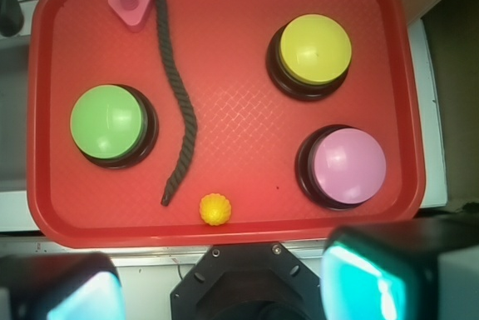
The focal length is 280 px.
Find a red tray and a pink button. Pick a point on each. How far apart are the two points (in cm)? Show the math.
Red tray: at (247, 192), depth ≈ 28.7 cm
Pink button: at (348, 165), depth ≈ 25.1 cm
Offset across the image ≈ 9.5 cm
Depth offset = 28.7 − 25.1 = 3.6 cm
Total distance = √(offset across the image² + depth offset²) = √(9.5² + 3.6²) = 10.2 cm
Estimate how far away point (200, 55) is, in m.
0.295
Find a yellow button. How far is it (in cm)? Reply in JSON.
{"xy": [315, 47], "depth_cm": 26.3}
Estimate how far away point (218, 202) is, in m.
0.264
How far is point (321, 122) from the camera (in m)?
0.292
